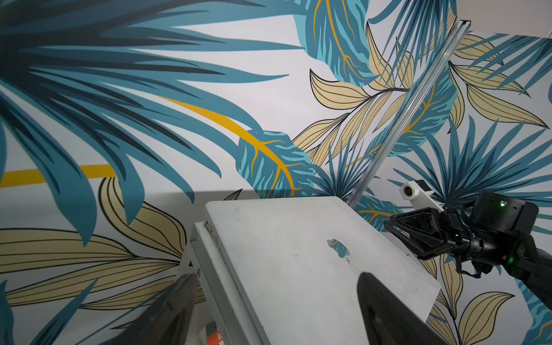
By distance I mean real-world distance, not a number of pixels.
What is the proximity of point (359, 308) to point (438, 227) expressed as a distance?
0.257 metres

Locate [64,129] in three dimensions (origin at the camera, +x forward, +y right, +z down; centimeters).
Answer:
(17.7, -19.4, -3.6)

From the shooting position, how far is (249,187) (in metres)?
0.392

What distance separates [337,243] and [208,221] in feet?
0.571

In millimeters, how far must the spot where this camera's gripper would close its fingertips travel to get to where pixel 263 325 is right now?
74

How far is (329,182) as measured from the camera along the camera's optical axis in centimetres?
64.4

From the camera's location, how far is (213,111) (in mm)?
263

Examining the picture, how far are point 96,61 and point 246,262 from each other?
21.4cm

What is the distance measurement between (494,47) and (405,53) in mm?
316

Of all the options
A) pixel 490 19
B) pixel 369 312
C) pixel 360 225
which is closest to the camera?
pixel 369 312

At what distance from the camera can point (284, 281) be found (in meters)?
0.182

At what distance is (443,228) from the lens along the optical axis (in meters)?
0.343

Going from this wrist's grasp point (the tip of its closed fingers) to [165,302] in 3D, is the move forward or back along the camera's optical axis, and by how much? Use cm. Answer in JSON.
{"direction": "back", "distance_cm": 2.2}

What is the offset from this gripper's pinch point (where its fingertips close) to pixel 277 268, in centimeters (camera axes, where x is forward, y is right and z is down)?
(9.5, 0.2, 3.9)

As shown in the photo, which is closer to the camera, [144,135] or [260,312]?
[260,312]

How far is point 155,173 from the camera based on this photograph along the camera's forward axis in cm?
25.1

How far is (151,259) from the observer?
0.316 meters

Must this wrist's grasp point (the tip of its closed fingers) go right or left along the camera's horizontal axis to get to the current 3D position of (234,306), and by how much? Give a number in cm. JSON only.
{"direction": "left", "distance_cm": 3.3}

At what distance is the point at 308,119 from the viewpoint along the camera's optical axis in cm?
40.8

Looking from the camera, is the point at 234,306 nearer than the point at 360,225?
Yes

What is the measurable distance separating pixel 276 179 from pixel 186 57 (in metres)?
0.282

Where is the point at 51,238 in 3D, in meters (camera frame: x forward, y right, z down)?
(0.210, -0.245, 0.068)

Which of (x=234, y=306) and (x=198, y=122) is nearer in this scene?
(x=234, y=306)

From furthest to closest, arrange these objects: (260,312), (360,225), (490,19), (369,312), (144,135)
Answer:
1. (490,19)
2. (360,225)
3. (144,135)
4. (260,312)
5. (369,312)

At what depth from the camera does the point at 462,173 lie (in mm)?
628

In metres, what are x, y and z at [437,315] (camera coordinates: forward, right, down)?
(0.663, 0.557, 0.463)

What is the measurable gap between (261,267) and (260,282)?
0.014 m
